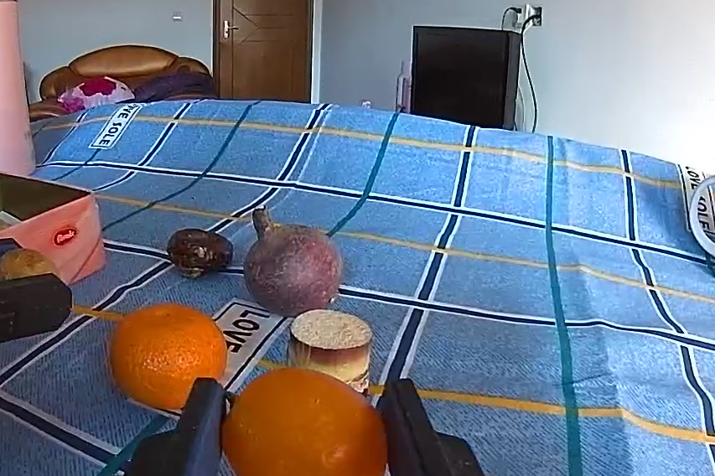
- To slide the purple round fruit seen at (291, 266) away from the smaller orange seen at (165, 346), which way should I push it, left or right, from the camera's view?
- right
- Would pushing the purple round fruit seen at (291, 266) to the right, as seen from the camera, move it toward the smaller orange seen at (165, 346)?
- no
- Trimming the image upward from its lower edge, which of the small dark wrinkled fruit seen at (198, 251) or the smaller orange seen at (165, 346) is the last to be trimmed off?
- the small dark wrinkled fruit
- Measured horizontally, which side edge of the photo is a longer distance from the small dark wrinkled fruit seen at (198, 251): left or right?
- right
